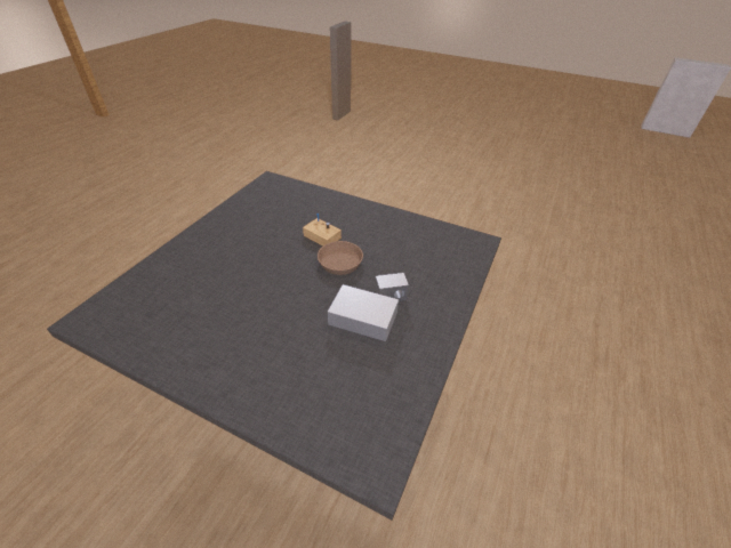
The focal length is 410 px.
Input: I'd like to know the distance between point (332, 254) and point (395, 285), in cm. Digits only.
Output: 21.8
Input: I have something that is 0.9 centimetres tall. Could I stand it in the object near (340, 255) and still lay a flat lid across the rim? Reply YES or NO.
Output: YES
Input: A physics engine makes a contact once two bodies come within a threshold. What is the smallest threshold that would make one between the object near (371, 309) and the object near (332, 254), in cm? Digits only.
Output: 6.9
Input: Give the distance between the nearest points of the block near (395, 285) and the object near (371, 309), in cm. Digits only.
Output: 1.2
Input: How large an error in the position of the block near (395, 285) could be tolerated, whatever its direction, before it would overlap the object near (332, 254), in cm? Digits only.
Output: 7.6
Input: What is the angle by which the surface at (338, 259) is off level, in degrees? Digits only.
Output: 0
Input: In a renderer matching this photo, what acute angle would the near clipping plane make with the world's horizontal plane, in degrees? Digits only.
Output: 47
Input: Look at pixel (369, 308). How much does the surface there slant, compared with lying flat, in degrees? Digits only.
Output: 0
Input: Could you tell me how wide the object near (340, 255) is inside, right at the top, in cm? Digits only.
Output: 10.6
